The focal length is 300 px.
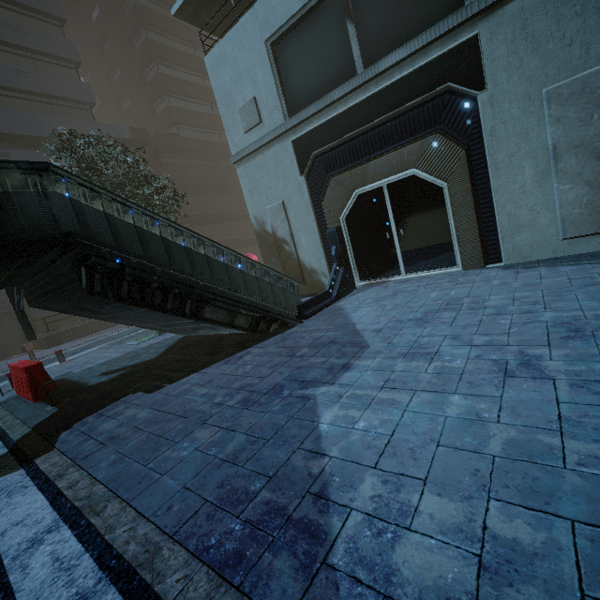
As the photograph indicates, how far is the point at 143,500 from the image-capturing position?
115 inches

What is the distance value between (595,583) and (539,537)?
0.26 m

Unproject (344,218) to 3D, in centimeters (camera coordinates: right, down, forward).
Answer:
(158, -287, 1062)

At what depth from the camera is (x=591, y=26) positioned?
616 centimetres

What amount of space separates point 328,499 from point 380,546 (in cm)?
53

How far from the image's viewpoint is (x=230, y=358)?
6.64 meters

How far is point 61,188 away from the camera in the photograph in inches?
182

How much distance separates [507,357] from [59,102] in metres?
31.4

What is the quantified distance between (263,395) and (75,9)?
50009 mm

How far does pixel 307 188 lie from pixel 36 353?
1936cm

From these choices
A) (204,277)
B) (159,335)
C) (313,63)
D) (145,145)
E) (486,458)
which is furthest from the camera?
(145,145)

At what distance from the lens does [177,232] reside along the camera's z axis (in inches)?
237

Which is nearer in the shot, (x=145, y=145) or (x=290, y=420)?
(x=290, y=420)

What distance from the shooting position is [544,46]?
21.7ft

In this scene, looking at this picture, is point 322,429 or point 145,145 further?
point 145,145

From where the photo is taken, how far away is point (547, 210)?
7.39m

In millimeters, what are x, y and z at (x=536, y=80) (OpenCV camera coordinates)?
(5391, -5007, 6832)

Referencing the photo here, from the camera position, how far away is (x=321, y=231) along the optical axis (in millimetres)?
11305

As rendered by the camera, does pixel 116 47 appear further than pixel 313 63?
Yes

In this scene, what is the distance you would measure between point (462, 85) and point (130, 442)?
34.5 feet

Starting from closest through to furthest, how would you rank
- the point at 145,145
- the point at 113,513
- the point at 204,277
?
the point at 113,513 → the point at 204,277 → the point at 145,145

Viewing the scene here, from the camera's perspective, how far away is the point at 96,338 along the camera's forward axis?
57.9ft

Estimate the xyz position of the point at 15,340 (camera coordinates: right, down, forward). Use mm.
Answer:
(-19858, 2846, 20938)
